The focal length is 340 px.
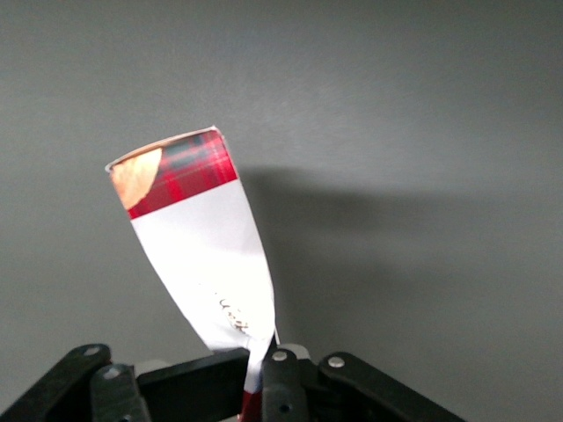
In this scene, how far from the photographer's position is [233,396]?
0.389ft

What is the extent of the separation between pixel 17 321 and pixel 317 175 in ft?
1.096

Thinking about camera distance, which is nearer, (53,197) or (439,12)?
(439,12)

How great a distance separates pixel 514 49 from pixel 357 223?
16.8 centimetres

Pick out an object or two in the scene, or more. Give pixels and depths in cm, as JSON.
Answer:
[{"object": "red cookie box", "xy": [198, 255], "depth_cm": 12.4}]

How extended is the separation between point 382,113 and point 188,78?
0.158 m

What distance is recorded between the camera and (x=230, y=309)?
0.128 metres

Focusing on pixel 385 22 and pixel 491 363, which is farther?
pixel 491 363

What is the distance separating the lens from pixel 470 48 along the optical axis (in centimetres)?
24.7

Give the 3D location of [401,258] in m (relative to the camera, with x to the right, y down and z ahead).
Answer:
(0.096, 0.035, 0.279)

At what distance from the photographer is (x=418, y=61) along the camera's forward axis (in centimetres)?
25.4

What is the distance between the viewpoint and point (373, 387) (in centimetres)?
9.7

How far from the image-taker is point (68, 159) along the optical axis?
0.305 metres

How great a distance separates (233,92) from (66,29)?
0.508 feet

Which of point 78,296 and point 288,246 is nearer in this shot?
point 288,246

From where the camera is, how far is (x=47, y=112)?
301 mm

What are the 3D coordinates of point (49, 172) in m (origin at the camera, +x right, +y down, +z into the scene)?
(-0.214, -0.039, 0.310)

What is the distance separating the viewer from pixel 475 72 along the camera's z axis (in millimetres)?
249
